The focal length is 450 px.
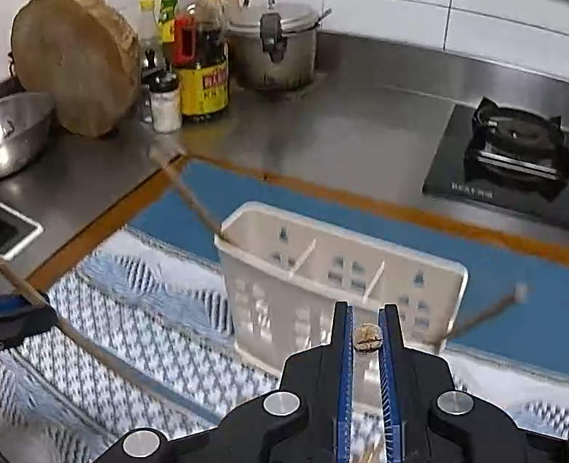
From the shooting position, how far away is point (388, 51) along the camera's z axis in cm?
103.9

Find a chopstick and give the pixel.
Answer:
(367, 336)

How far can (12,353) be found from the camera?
0.438 metres

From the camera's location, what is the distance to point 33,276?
0.554 m

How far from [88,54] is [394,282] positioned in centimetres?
71.8

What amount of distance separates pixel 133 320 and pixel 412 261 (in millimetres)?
309

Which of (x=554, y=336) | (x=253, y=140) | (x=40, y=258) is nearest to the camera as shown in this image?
(x=554, y=336)

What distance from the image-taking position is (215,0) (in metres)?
0.865

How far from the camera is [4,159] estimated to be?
736mm

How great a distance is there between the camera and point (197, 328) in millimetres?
470

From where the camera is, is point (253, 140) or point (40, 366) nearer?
point (40, 366)

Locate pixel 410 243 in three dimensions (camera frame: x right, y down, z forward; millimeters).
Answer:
(158, 15, 550)

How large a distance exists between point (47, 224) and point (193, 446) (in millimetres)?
687

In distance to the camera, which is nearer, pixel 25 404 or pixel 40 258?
pixel 25 404

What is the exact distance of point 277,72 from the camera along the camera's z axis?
99.7 centimetres

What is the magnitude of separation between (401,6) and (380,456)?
0.995 meters

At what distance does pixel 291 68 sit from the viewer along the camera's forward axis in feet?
3.290

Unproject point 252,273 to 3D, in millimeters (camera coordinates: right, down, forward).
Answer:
(-25, 32, 351)
